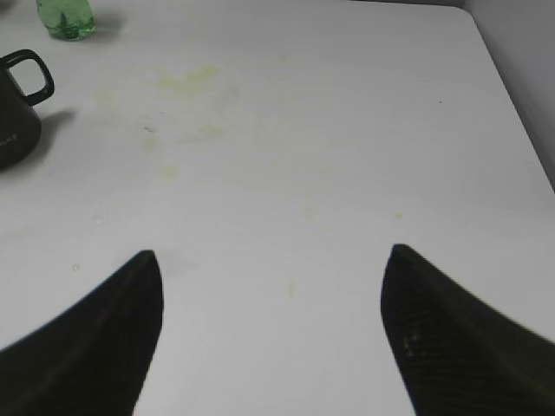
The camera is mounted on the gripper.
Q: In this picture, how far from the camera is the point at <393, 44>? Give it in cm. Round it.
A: 56 cm
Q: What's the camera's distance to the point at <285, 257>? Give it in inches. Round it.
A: 14 in
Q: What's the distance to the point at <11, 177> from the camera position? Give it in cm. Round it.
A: 39 cm
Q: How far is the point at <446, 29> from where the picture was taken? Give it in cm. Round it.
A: 59 cm
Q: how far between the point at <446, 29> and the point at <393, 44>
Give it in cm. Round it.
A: 9 cm
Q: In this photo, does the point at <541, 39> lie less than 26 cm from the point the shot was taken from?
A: nope
